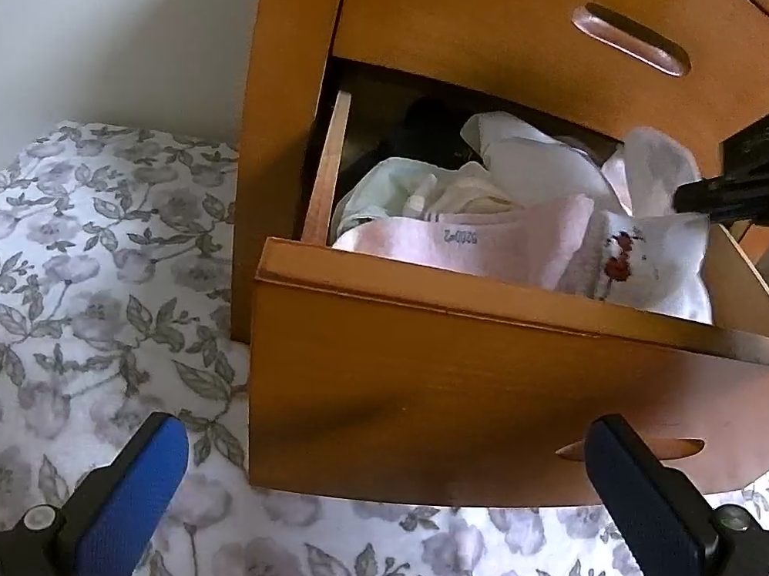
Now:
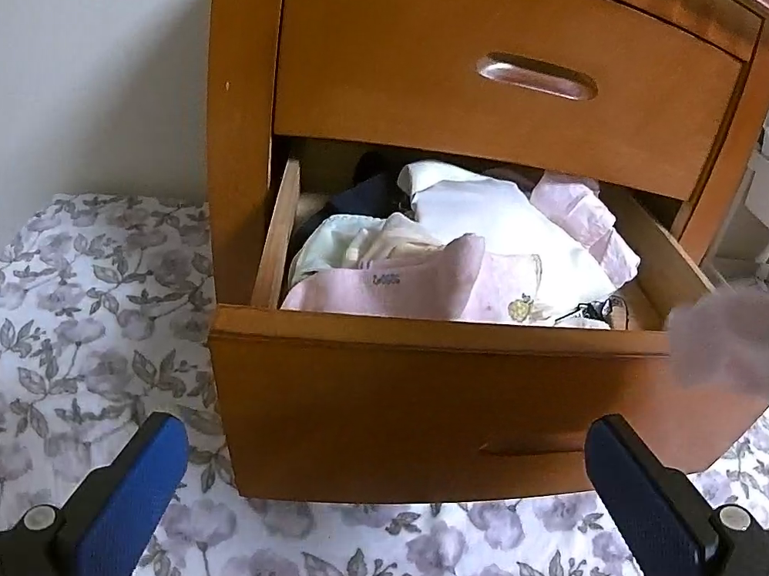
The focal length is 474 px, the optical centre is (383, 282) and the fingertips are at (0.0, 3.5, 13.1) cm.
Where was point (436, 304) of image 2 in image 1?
[524, 272]
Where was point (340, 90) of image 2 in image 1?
[416, 16]
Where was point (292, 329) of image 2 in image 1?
[360, 281]
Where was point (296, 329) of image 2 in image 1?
[364, 280]
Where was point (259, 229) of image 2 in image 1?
[298, 164]
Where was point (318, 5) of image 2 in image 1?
out of view
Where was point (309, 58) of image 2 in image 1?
out of view
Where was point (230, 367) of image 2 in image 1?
[274, 320]
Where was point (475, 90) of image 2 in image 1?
[566, 42]
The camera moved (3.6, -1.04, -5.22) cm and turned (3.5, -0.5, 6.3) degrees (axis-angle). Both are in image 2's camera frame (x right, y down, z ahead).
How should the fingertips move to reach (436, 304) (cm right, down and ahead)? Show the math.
Same point in image 1: (524, 272)
Lens distortion: small
Without the rotation = (524, 272) rotated by (-3.5, 0.5, -6.3) degrees = (528, 285)
Shift in x = 528 - 436 = 92 px
Pixels from centre = 528 - 383 = 145 px
Depth = (focal length * move right - pixels from centre * move ahead) / shift = (474 * 3.6 - 145 * (-5.22)) / 92 = (1706.4 - (-756.9)) / 92 = 2463.3 / 92 = 26.8 cm
Right of the camera = (x - centre x) * depth / focal length = (436 - 383) * 26.8 / 474 = 3.0 cm
Down from the camera = (y - centre y) * depth / focal length = (304 - 282) * 26.8 / 474 = 1.2 cm
Offset = (right, down, depth) - fingertips = (3.0, 1.2, 26.8) - (0.0, 3.5, 13.1) = (3.0, -2.3, 13.7) cm
If I closed now, would that point be between the fingertips? no
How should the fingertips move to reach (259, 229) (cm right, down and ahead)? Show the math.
Same point in image 1: (298, 164)
Lens distortion: small
Without the rotation = (298, 164) rotated by (-3.5, 0.5, -6.3) degrees = (293, 204)
Shift in x = 293 - 259 = 34 px
Pixels from centre = 293 - 383 = -90 px
Depth = (focal length * move right - pixels from centre * move ahead) / shift = (474 * 3.6 - (-90) * (-5.22)) / 34 = (1706.4 - 469.8) / 34 = 1236.6 / 34 = 36.4 cm
Right of the camera ≈ -9.9 cm
Down from the camera ≈ -4.3 cm
Offset = (right, down, depth) - fingertips = (-9.9, -4.3, 36.4) - (0.0, 3.5, 13.1) = (-9.9, -7.8, 23.3) cm
If I closed now, would that point be between the fingertips? no
